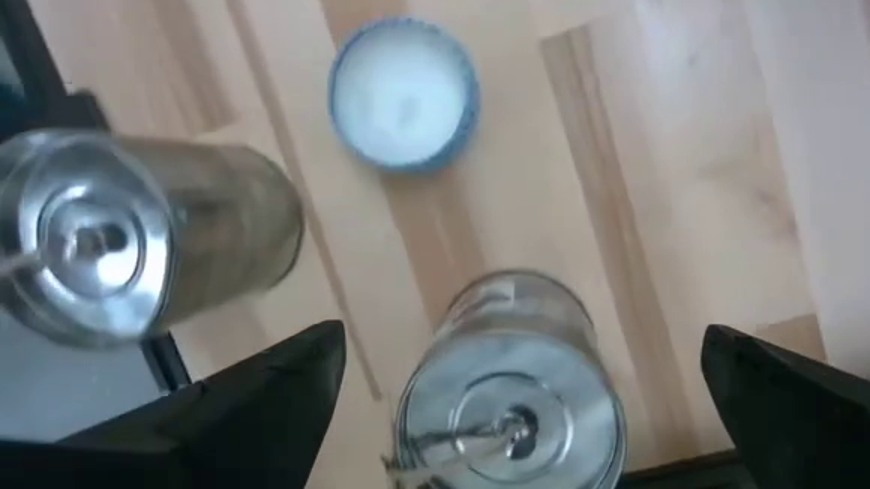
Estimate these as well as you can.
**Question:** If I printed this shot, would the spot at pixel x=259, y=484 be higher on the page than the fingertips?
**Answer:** No.

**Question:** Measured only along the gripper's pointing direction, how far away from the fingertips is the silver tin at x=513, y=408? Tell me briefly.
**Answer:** 3.6 centimeters or so.

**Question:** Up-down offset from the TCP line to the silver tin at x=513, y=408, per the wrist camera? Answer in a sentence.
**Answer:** Nudge it 4.6 centimeters down.

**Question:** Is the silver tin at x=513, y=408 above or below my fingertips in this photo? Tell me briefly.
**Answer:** The silver tin at x=513, y=408 appears below the fingertips in the photo.

